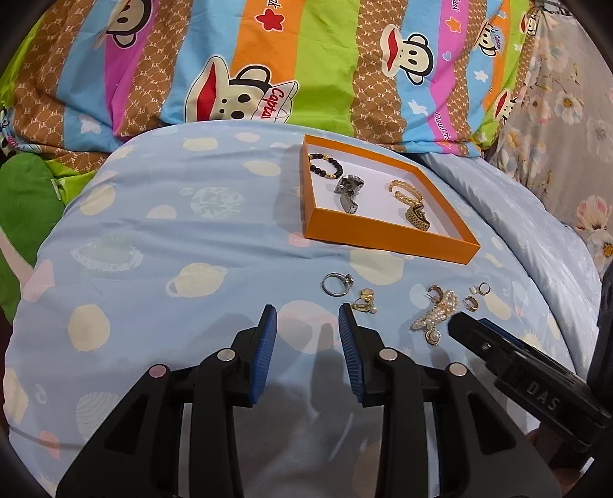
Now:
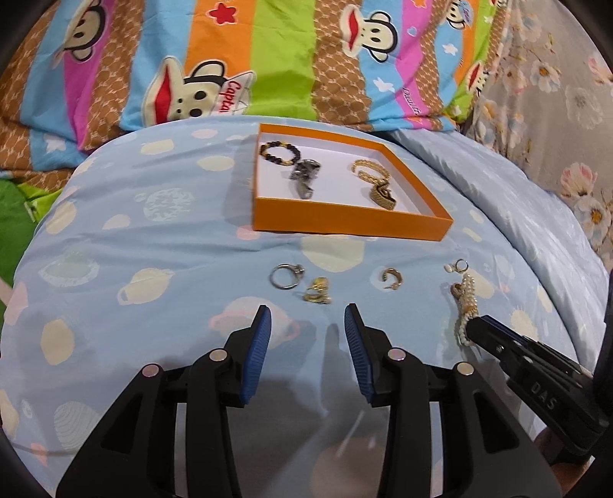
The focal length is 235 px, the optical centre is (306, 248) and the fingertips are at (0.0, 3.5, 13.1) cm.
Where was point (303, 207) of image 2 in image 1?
[355, 222]
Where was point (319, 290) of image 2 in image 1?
[367, 300]
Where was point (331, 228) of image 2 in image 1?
[375, 243]
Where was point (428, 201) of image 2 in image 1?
[457, 225]
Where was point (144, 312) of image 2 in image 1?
[194, 306]
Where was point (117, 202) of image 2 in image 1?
[162, 193]
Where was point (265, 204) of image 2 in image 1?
[320, 214]
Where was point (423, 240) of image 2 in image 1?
[452, 262]
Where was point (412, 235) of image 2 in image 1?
[443, 256]
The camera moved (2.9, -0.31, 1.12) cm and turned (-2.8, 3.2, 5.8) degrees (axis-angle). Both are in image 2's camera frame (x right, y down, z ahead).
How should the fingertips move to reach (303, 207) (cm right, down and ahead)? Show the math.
Match in image 1: (355, 222)
Lens distortion: small
With the camera's turn undone = (355, 222) rotated by (2.8, -3.2, -5.8) degrees = (338, 206)
Parallax in x = 338 − 303 = 35 px
Pixels from centre = 338 − 306 = 32 px
Depth = (focal length × move right − pixels from centre × move ahead) ÷ parallax = (235 × 2.9 − 32 × 1.12) ÷ 35 = (681.5 − 35.84) ÷ 35 = 645.66 ÷ 35 = 18.4 cm
Right of the camera = (x − centre x) × depth ÷ focal length = (303 − 306) × 18.4 ÷ 235 = -0.2 cm
Down from the camera = (y − centre y) × depth ÷ focal length = (207 − 248) × 18.4 ÷ 235 = -3.2 cm
Offset = (right, down, depth) − fingertips = (-0.2, -3.2, 18.4) − (0.0, 3.5, 13.1) = (-0.2, -6.7, 5.3) cm
Between the fingers? no
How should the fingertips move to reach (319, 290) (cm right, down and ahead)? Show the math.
Match in image 1: (367, 300)
Lens distortion: small
With the camera's turn undone = (367, 300) rotated by (2.8, -3.2, -5.8) degrees = (357, 282)
Parallax in x = 357 − 319 = 38 px
Pixels from centre = 357 − 306 = 51 px
Depth = (focal length × move right − pixels from centre × move ahead) ÷ parallax = (235 × 2.9 − 51 × 1.12) ÷ 38 = (681.5 − 57.12) ÷ 38 = 624.38 ÷ 38 = 16.4 cm
Right of the camera = (x − centre x) × depth ÷ focal length = (319 − 306) × 16.4 ÷ 235 = 0.9 cm
Down from the camera = (y − centre y) × depth ÷ focal length = (290 − 248) × 16.4 ÷ 235 = 2.9 cm
Offset = (right, down, depth) − fingertips = (0.9, 2.9, 16.4) − (0.0, 3.5, 13.1) = (0.9, -0.6, 3.3) cm
Between the fingers? no
